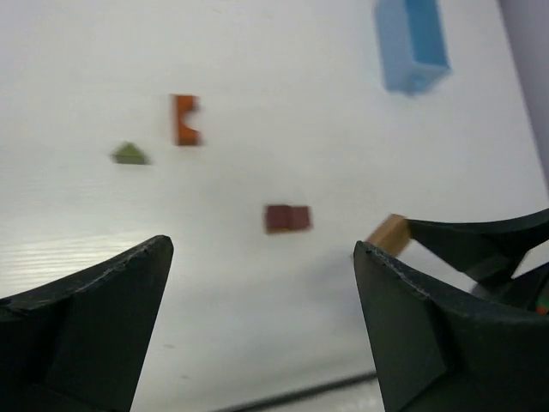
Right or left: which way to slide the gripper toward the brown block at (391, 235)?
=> right
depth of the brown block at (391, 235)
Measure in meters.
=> 0.291 m
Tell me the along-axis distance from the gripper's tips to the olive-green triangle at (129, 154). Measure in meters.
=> 0.223 m
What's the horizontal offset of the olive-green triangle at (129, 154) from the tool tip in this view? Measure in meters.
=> 0.170 m to the left
